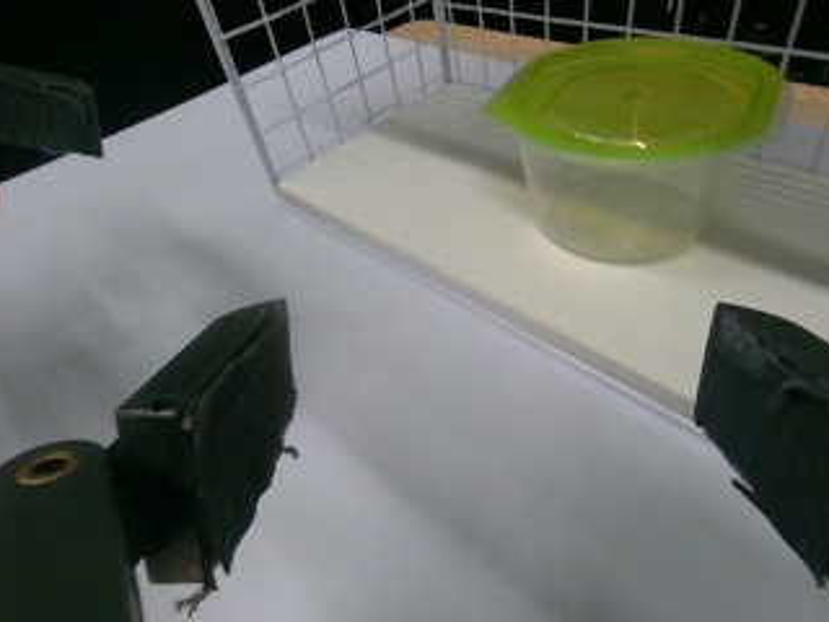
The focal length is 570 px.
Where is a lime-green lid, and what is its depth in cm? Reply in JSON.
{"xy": [620, 97], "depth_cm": 23.4}
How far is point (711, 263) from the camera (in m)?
0.235
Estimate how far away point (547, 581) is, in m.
0.169
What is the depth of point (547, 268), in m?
0.247
